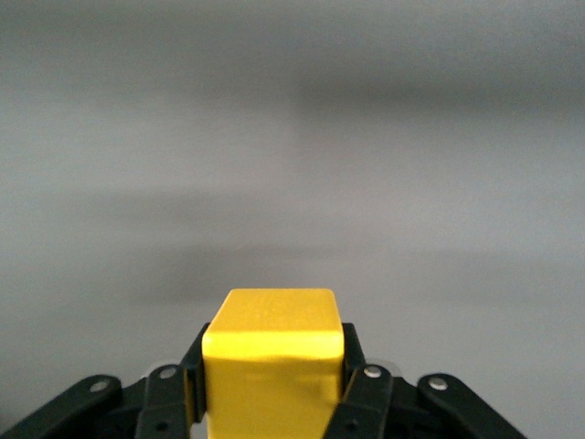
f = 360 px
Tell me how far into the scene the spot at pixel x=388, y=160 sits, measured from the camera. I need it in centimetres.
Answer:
33.2
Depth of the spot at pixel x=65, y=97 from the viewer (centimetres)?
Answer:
32.8
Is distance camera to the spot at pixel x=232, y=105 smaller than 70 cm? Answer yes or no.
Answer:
Yes
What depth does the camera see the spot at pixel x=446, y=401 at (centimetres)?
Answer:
9.9
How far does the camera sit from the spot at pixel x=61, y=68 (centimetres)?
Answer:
32.2
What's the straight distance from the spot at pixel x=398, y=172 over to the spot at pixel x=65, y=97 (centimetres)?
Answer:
32.1
